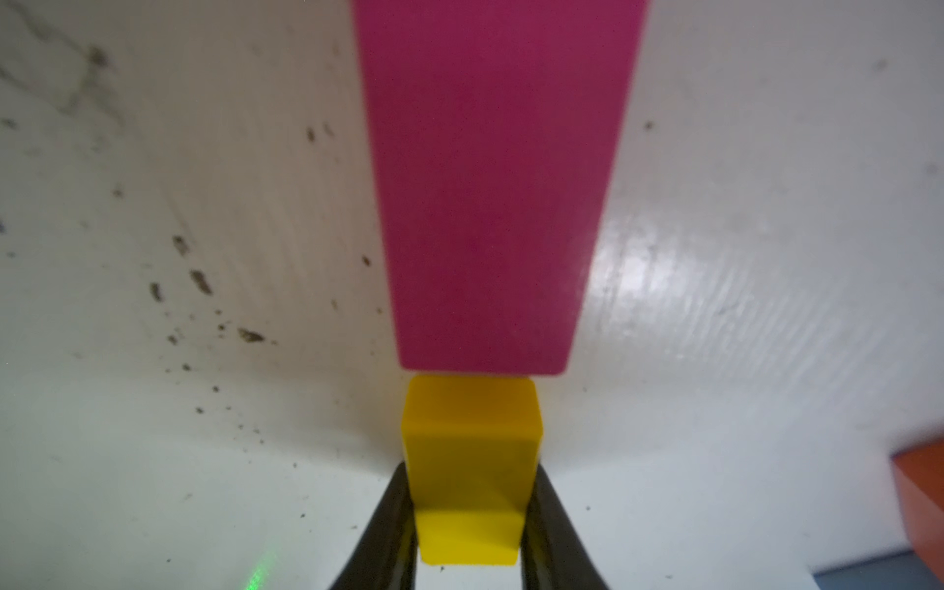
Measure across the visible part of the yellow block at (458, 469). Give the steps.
Physical span ≈ 2.8 cm
Opposite edges: (406, 469), (536, 471)
Apparent span = sqrt((536 - 406)^2 + (471 - 469)^2) = 130 px
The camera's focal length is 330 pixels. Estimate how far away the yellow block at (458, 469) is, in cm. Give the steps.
Depth = focal length * physical span / apparent span = 330 * 2.8 / 130 = 7.1 cm
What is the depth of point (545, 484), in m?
0.08
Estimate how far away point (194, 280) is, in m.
0.06
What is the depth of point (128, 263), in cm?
6.3
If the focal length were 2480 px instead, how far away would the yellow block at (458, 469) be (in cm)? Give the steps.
Depth = focal length * physical span / apparent span = 2480 * 2.8 / 130 = 53.4 cm
